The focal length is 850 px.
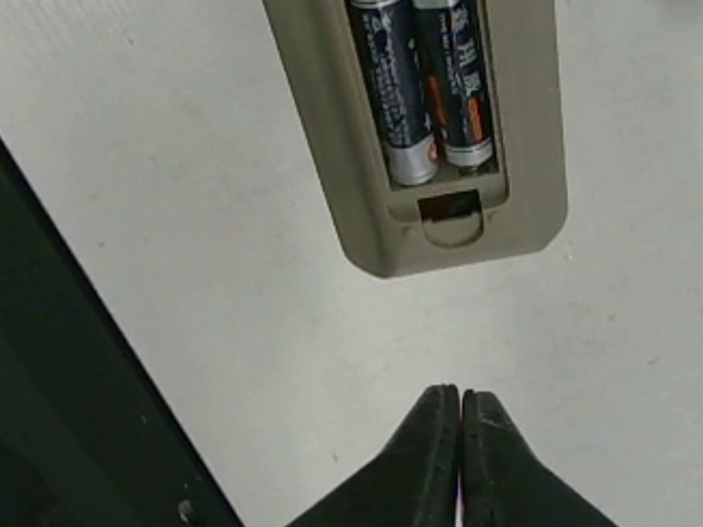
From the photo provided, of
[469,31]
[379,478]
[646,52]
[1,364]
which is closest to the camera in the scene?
[379,478]

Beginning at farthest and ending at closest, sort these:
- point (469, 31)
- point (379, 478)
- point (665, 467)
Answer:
point (665, 467)
point (469, 31)
point (379, 478)

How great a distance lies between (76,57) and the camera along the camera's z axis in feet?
1.061

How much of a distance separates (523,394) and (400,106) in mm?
292

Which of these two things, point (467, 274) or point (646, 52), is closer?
point (646, 52)

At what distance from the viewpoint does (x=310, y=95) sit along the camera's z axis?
153mm

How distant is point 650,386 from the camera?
0.420 m

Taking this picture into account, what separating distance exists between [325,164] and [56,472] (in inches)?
11.73

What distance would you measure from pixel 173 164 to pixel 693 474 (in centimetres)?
32.4

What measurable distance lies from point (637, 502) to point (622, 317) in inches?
5.04

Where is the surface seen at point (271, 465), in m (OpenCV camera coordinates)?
(-0.038, 0.099, 0.420)

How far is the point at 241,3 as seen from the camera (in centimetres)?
31.9

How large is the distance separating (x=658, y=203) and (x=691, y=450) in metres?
0.158

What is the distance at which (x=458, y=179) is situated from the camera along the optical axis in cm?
16.0

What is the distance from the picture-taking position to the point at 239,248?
364 mm

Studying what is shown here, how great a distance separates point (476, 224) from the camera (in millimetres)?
168

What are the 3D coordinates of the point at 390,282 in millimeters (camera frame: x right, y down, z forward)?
(18, 9, 378)

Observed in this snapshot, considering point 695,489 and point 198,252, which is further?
point 695,489

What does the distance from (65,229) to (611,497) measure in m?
0.311

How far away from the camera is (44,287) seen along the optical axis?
1.196 feet

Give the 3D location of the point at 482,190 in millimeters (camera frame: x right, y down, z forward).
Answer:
(25, -14, 161)

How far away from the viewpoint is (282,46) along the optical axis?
0.487ft

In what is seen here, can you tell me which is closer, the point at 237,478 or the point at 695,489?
the point at 237,478
